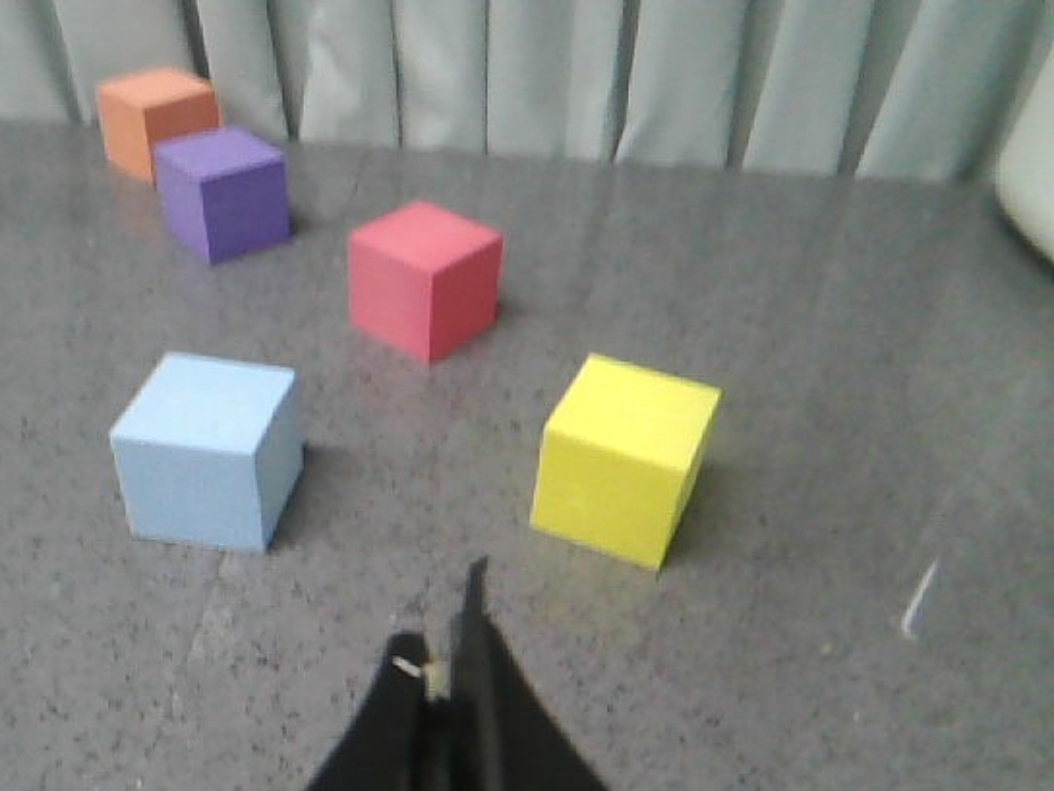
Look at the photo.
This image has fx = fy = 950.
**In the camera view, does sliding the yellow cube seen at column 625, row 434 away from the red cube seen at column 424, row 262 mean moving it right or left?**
right

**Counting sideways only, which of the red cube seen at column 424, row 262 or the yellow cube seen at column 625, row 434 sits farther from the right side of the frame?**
the red cube

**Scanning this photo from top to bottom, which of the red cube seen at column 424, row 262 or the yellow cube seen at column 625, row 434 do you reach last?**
the yellow cube

